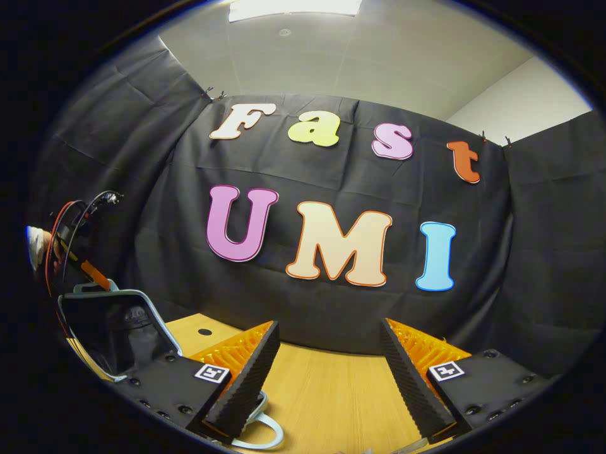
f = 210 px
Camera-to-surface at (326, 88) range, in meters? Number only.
1.863
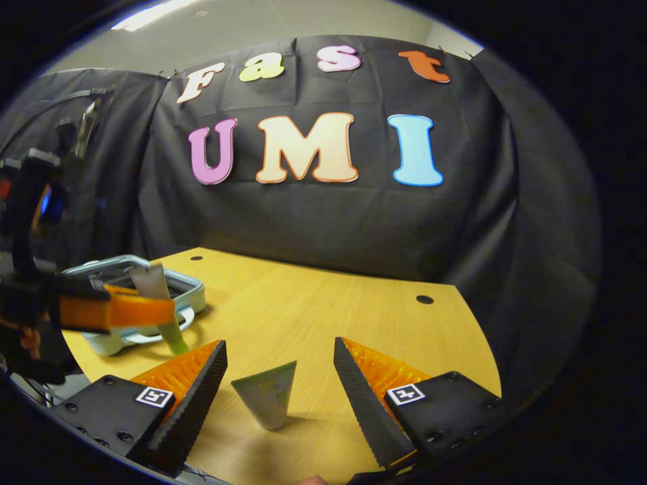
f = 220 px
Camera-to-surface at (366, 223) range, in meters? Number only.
0.721
